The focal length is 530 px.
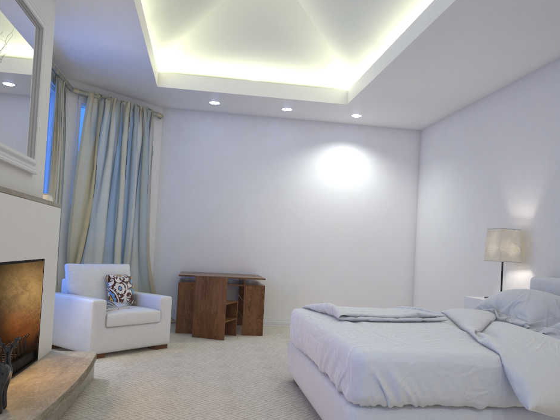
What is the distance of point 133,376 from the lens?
11.7 ft

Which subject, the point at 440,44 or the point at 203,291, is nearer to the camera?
the point at 440,44

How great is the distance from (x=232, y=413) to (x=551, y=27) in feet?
10.6

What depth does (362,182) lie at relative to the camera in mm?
6586

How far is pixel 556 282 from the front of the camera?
373cm

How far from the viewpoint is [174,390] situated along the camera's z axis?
10.7 ft

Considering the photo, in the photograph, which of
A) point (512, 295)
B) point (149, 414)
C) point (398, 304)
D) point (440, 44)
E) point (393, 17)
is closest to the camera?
point (149, 414)

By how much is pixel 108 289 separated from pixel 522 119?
382 centimetres

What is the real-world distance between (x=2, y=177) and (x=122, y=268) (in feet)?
7.14

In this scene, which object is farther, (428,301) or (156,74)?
(428,301)

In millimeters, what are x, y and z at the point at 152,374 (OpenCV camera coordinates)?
(-880, 1140, 3635)

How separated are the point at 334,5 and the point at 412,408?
3.61 meters

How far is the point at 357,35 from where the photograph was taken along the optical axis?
193 inches

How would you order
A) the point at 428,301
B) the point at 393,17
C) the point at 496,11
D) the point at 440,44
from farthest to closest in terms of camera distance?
the point at 428,301
the point at 393,17
the point at 440,44
the point at 496,11

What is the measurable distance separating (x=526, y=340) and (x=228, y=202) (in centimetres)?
429

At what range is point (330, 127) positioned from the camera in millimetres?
6570

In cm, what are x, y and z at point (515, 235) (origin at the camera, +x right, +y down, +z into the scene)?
(192, 21, 434)

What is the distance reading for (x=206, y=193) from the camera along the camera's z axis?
6.29 metres

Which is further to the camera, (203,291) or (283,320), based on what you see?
(283,320)

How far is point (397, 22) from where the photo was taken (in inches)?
172

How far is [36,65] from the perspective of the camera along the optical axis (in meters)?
3.16

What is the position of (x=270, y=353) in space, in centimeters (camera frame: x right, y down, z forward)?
(-9, 126, 463)

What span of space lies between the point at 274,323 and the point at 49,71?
12.8 feet
